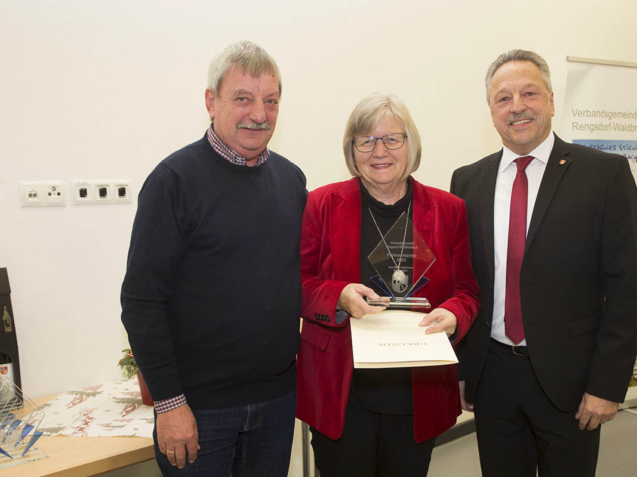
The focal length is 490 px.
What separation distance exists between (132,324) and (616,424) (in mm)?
4102

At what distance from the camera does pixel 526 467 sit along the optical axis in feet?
6.37

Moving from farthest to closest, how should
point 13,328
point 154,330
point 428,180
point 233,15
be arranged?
point 428,180 → point 233,15 → point 13,328 → point 154,330

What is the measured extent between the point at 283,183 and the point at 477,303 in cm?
85

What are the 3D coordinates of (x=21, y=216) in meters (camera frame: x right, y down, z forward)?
(-1.35, -0.10, 2.28)

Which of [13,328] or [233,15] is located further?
[233,15]

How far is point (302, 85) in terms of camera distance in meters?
3.04

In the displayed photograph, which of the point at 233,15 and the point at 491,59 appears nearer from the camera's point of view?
the point at 233,15

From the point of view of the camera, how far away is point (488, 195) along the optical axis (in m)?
1.94

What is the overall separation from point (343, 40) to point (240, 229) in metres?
2.03

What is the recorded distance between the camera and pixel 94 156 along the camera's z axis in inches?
95.1

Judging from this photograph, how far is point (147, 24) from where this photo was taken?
2481 mm

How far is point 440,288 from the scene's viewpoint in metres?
1.77

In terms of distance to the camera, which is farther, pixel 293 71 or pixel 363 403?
pixel 293 71

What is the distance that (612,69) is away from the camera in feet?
13.9

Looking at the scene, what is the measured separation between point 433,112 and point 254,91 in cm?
233

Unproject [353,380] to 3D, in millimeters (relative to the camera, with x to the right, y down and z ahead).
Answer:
(127, 511, 1766)

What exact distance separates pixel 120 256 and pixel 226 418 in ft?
4.05

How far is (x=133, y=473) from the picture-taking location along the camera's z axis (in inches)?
108

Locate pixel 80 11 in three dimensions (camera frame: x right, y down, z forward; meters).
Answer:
(-1.11, -1.06, 2.32)

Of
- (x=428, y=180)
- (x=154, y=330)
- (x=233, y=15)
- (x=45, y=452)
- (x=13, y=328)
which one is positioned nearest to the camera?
(x=154, y=330)

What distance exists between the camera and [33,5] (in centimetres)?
223

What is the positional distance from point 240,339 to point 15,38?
172 cm
